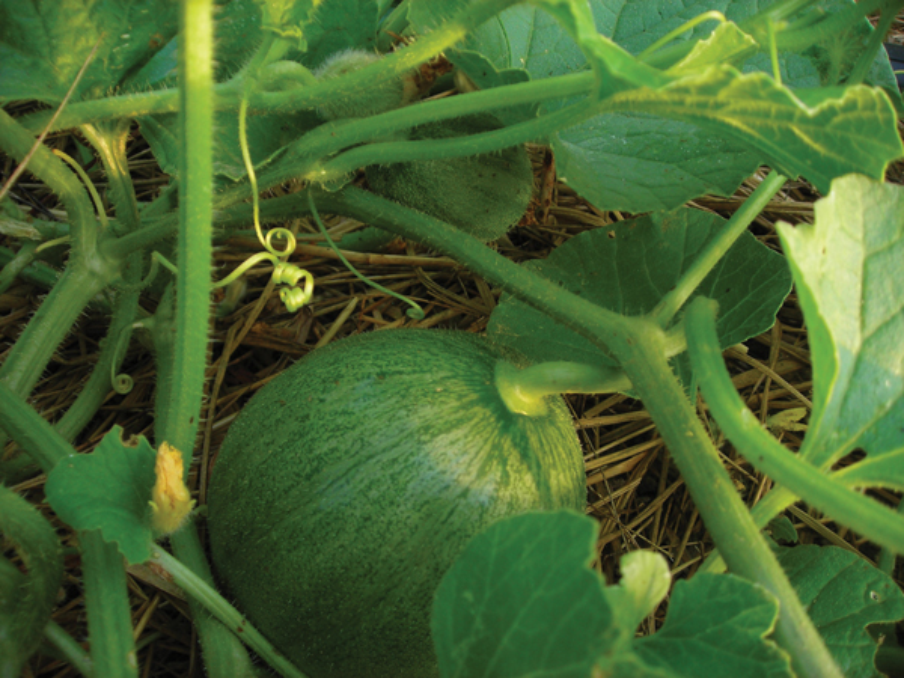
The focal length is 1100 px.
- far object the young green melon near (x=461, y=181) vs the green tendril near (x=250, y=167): The young green melon
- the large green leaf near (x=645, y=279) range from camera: 18.1 inches
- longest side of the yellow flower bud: 1.1 inches
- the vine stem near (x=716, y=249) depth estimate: 15.9 inches
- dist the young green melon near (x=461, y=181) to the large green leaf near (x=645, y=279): 3.5 inches
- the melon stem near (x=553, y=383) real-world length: 1.8 inches
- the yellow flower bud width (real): 0.5 inches
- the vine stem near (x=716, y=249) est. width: 0.3 inches
